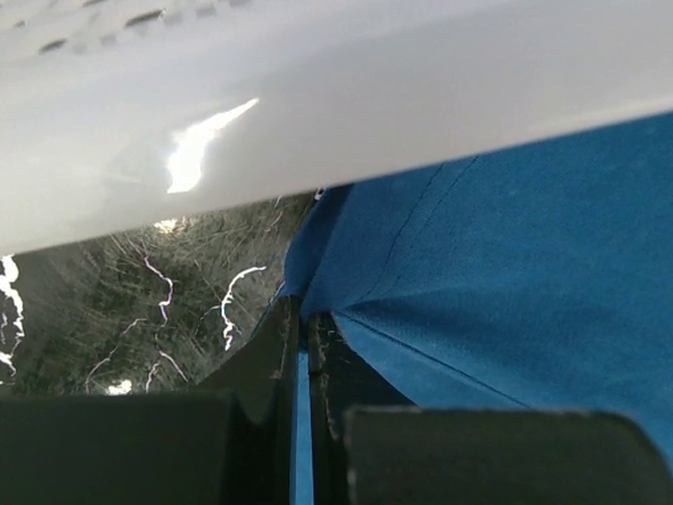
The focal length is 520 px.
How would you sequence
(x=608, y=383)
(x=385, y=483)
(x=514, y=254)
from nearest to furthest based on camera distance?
1. (x=385, y=483)
2. (x=514, y=254)
3. (x=608, y=383)

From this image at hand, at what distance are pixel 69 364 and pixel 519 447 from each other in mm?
204

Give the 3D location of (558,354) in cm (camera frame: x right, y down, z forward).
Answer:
(7.6, 3.5, 18.1)

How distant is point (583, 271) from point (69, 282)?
6.82 inches

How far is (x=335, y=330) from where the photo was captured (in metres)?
0.12

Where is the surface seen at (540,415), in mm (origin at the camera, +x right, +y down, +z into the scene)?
(13, 11, 35)

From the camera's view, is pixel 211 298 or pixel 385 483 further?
pixel 211 298

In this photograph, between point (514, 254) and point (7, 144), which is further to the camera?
point (514, 254)

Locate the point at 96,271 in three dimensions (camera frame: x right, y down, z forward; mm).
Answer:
(-83, 7, 175)

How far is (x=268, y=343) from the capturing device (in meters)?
0.11

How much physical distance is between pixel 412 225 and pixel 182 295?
3.25 inches

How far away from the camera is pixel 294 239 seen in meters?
0.17

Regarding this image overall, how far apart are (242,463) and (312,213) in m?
0.12

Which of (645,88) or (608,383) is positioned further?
(608,383)

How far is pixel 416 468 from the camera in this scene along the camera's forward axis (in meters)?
0.03

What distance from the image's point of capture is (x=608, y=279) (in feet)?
0.56

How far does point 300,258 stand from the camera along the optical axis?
0.16 metres

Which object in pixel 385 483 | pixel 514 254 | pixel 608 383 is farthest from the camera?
pixel 608 383

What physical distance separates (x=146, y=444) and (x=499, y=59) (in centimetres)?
3.6

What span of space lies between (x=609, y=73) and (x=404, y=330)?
140 mm

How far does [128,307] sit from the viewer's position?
0.18 meters

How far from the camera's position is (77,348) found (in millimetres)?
193

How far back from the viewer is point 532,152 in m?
0.15
